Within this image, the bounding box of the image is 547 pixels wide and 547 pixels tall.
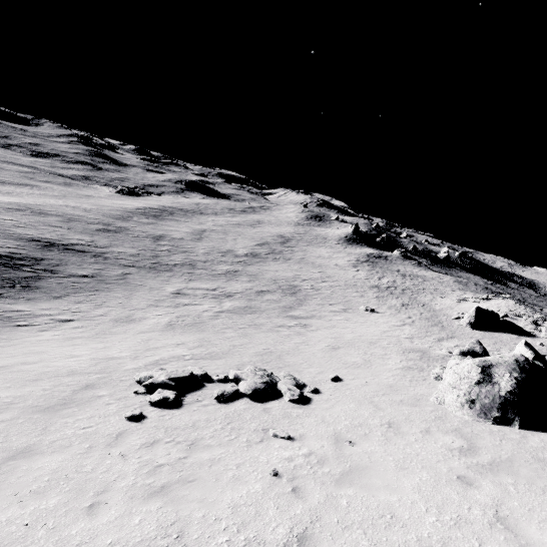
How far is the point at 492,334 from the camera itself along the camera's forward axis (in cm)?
2911

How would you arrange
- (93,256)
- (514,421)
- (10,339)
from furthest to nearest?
(93,256), (10,339), (514,421)

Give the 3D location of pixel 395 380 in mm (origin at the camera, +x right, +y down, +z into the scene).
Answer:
(5815, 5112, 14750)

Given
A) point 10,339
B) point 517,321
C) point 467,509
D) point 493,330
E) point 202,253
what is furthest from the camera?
point 202,253

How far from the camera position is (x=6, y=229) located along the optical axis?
3585 cm

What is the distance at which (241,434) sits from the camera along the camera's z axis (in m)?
9.38

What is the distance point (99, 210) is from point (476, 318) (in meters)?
66.3

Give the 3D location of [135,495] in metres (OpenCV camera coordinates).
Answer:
(-2.93, 4.77, 6.70)

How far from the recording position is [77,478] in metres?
7.22

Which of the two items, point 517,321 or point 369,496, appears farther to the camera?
point 517,321

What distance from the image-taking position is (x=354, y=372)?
51.6ft

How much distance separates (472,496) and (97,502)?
8.17 metres

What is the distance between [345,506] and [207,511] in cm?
285

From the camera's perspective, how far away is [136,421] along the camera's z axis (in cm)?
992

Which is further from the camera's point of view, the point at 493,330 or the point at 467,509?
the point at 493,330

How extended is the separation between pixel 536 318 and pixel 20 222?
5917 cm

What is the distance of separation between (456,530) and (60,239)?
43930mm

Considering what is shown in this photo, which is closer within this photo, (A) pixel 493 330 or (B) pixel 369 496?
(B) pixel 369 496

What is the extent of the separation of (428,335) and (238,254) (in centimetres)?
3446

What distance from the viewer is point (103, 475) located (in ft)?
24.1

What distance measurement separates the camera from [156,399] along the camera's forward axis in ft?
36.1

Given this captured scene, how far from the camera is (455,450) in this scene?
881cm

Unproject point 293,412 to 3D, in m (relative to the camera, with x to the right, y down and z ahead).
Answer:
(0.71, 4.92, 11.00)
